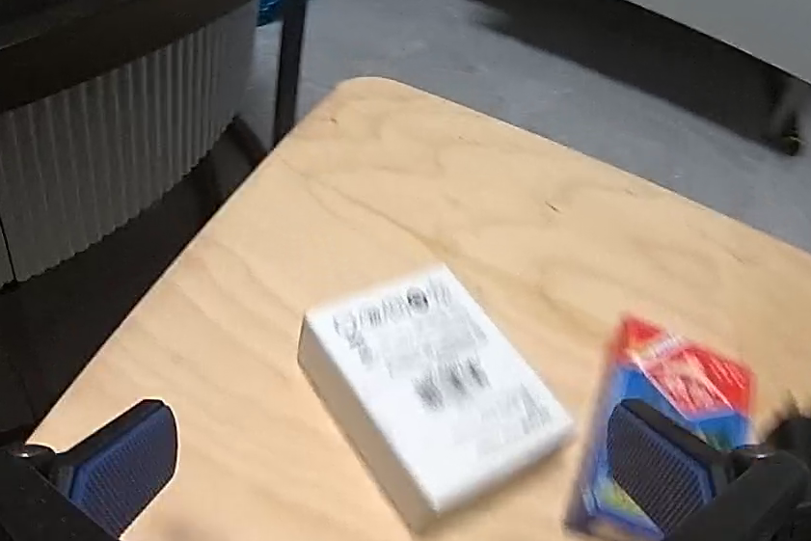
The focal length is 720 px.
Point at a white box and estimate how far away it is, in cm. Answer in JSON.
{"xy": [443, 410], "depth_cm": 21.0}
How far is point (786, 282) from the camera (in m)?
0.328
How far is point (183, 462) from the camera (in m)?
0.209
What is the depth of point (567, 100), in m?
1.153
